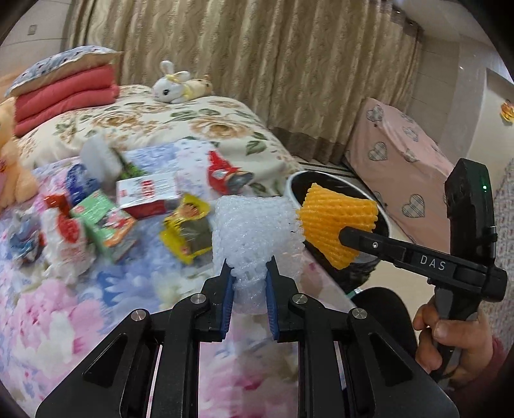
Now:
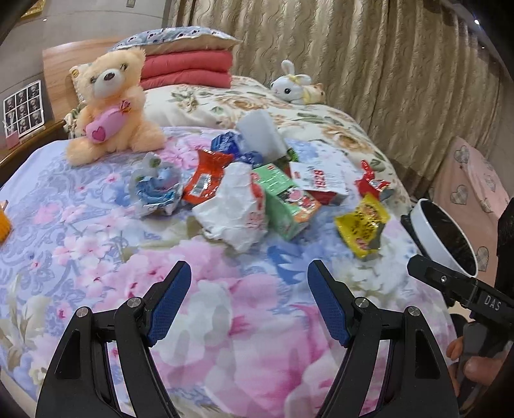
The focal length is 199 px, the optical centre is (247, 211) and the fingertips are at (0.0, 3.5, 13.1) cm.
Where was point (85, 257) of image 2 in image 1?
out of view
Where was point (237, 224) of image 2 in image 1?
[58, 262]
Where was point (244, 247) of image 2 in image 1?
[71, 279]
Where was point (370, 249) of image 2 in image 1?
[193, 253]
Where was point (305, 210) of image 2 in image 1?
[120, 231]
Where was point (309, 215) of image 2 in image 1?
[121, 236]
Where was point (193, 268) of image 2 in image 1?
[49, 303]
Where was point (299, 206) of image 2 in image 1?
[115, 228]
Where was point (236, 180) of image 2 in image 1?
[47, 225]
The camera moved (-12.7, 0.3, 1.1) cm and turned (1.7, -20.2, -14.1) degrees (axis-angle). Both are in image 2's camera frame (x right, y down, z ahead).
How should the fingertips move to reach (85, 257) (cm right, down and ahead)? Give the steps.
Same point in image 1: out of view, so can't triangulate
Depth by eye ≈ 14.3 cm
Right of the camera ≈ -15.9 cm
Down from the camera ≈ 4.5 cm
Offset = (right, down, depth) - fingertips = (-15.9, 4.5, 14.3) - (0.0, 3.5, 13.1) = (-15.9, 1.0, 1.2) cm
Would the fingertips close on that exact spot? no
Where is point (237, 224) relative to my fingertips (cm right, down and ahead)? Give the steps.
Same point in image 1: (58, 262)
Lens distortion: too large to triangulate
Depth by eye ≈ 15.9 cm
Right of the camera = (x - centre x) * depth / focal length = (237 - 247) * 15.9 / 199 = -0.8 cm
Down from the camera = (y - centre y) * depth / focal length = (224 - 211) * 15.9 / 199 = 1.0 cm
Offset = (right, down, depth) - fingertips = (-0.8, 1.0, 15.9) - (0.0, 3.5, 13.1) = (-0.8, -2.5, 2.8) cm
Would the fingertips close on that exact spot? no
